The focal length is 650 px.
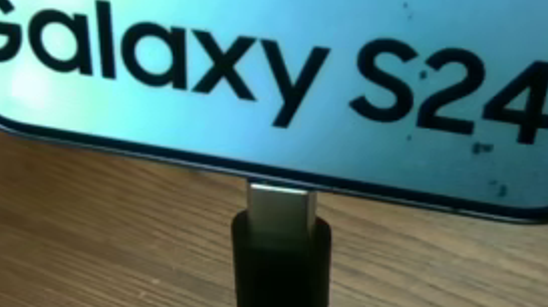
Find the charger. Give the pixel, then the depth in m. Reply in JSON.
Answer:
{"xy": [278, 257], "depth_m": 0.087}

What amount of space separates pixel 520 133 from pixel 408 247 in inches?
13.50

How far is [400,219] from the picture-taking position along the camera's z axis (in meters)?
0.40

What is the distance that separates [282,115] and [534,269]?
35.5 cm

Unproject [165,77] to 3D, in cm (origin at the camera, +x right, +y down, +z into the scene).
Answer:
(-1.1, -0.8, 6.8)

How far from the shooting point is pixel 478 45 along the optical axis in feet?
0.20

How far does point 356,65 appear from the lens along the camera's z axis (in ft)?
0.21

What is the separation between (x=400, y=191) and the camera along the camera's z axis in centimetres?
6.8

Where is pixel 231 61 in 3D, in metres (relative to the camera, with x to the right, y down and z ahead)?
(-0.004, -0.009, 0.066)

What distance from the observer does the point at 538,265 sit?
0.38 metres

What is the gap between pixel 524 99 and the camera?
0.06 metres

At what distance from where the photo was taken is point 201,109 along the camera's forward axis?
0.07 metres

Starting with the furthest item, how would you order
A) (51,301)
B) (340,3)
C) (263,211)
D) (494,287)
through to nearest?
1. (51,301)
2. (494,287)
3. (263,211)
4. (340,3)

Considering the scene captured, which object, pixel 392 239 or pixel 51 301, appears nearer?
pixel 392 239

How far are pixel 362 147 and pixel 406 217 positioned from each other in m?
0.34

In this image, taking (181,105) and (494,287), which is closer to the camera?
(181,105)

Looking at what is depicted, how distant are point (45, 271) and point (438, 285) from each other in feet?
0.82

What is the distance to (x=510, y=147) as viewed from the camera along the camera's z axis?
0.06 meters
